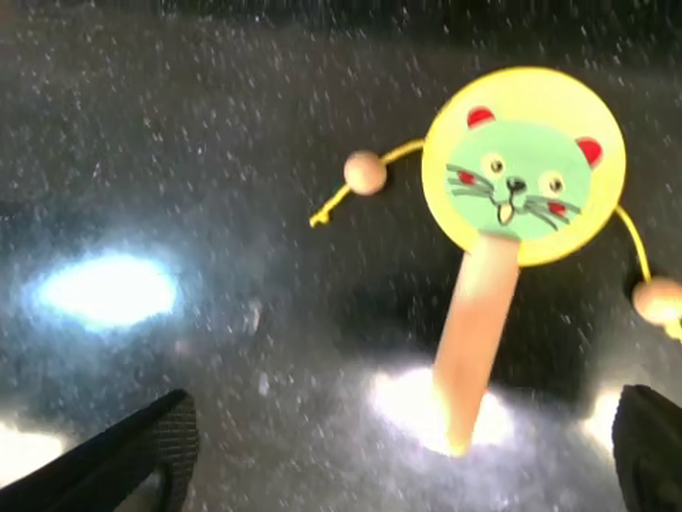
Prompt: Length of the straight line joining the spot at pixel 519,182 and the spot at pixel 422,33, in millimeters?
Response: approx. 51 millimeters

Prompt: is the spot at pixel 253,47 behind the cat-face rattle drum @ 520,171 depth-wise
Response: yes

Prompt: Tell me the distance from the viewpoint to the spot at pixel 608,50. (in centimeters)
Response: approx. 11.3 centimeters

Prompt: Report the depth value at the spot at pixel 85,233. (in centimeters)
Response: approx. 16.9 centimeters

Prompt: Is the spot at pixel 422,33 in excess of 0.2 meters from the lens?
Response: no

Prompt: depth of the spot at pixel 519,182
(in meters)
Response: approx. 0.111 meters

